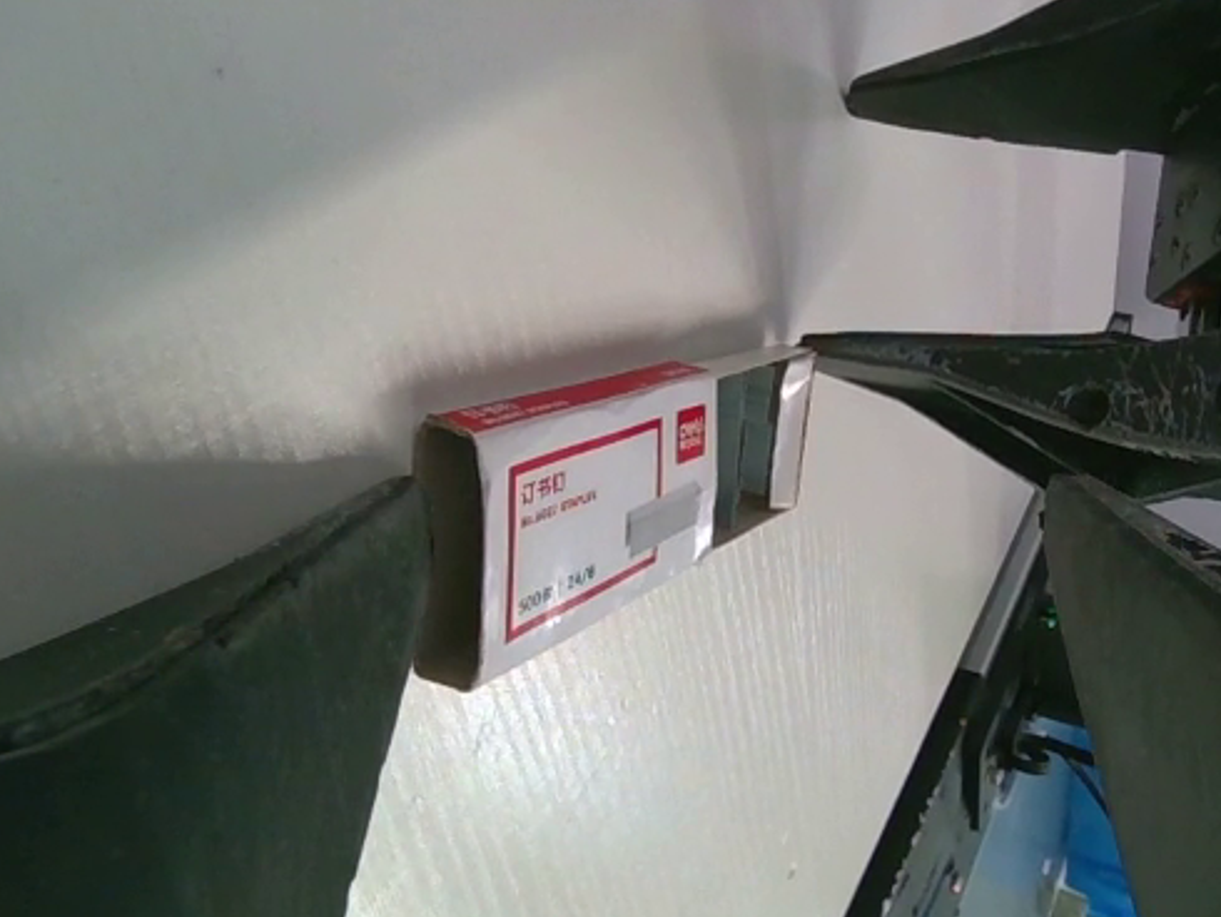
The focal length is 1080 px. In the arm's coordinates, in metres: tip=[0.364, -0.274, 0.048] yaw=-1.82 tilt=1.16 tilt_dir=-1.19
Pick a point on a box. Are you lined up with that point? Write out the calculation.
Box: at (594, 479)
Where the gripper would land if lowered straight down: (553, 461)
Error right in the image ≈ 0.010 m
Error up in the image ≈ -0.007 m
Image right, in the arm's axes = (cos(yaw), sin(yaw)) = (cos(-1.82), sin(-1.82)) = (-0.247, -0.969)
Image up, in the arm's axes = (-sin(yaw), cos(yaw)) = (0.969, -0.247)
Move = error right · image right + error up · image up = 0.010 · (-0.247, -0.969) + (-0.007) · (0.969, -0.247) = (-0.009, -0.008) m
Goal = tip + move = (0.364, -0.274) + (-0.009, -0.008) = (0.355, -0.282) m
Length of the move = √((-0.009)² + (-0.008)²) = 0.012 m
Lined up (within 0.02 m)? 0.012 < 0.02, so yes
